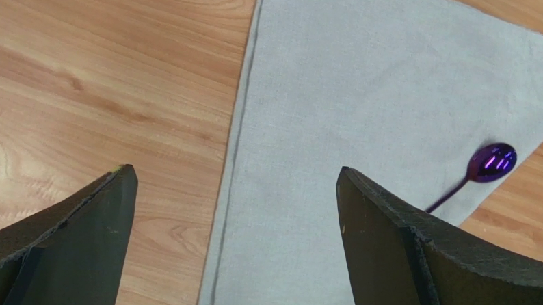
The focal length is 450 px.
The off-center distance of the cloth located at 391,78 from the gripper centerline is 15.1 centimetres to the right.
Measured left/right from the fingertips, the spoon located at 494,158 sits 26.5 centimetres to the right.
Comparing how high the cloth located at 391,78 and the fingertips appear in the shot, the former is higher.
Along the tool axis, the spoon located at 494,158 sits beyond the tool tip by 18.5 centimetres.
